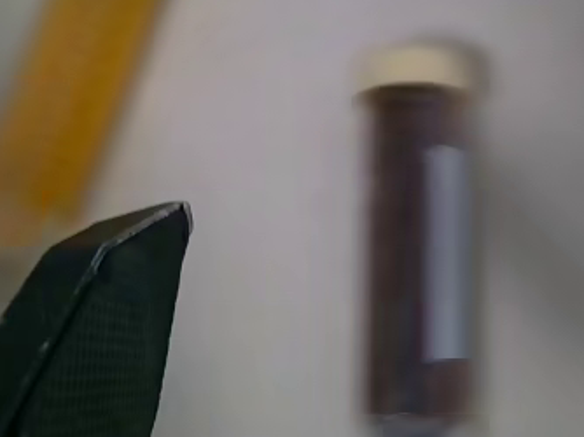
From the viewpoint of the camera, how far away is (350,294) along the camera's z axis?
0.676 feet

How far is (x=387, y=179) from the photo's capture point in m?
0.191

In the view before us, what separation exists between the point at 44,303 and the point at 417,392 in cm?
12.9

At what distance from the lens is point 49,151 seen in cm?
20.7

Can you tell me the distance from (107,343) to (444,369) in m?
0.121

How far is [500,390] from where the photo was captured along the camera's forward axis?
190 millimetres

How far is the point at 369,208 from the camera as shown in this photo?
0.210 meters

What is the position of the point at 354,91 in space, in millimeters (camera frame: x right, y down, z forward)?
(20, -41, 219)

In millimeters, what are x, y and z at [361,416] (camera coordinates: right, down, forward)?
(20, 55, 198)

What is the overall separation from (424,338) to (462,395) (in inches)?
0.68

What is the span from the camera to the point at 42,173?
20.6cm

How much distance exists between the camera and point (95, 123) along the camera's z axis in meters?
0.214

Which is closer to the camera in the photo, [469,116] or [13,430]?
[13,430]

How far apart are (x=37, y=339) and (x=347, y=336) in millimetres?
145

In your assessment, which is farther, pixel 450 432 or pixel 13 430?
pixel 450 432

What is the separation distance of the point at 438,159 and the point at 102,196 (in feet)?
0.341

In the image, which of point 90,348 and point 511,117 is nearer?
point 90,348

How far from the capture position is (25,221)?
20.8 cm

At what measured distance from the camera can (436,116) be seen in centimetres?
18.8

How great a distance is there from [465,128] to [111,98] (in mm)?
110

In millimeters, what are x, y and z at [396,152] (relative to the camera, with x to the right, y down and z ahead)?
(29, -18, 189)
